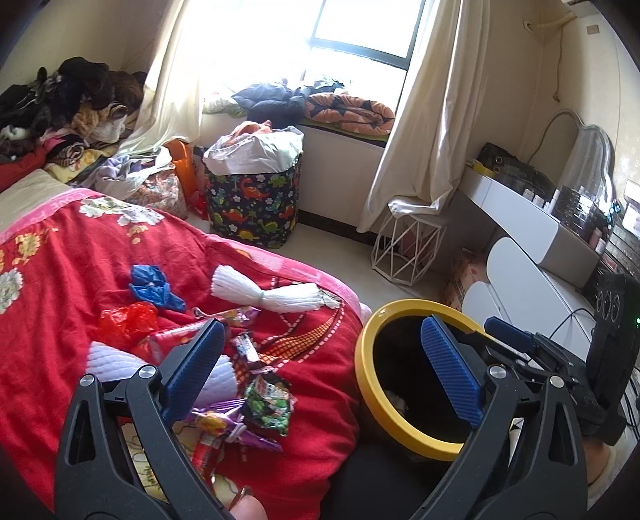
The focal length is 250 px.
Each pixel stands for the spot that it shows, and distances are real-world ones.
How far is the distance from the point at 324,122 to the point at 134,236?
1277 millimetres

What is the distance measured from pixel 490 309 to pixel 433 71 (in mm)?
1145

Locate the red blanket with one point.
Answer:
(80,280)

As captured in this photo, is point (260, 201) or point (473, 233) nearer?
point (260, 201)

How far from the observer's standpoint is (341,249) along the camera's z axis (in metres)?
1.52

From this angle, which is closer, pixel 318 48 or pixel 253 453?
pixel 253 453

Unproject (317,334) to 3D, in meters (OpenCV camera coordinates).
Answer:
(-0.003, 0.101, 0.303)

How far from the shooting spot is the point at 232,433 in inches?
5.52

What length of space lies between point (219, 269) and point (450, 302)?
3.939ft

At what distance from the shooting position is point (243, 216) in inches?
47.16

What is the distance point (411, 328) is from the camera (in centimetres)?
38.4

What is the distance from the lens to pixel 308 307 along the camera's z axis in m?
0.31

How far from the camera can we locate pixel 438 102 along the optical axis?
964 millimetres

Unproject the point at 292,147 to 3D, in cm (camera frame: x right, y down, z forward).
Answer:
(-13.6, -53.1, 113.4)

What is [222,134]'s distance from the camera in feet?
4.71

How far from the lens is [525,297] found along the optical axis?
1.658ft

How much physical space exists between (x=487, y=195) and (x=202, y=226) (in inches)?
59.69
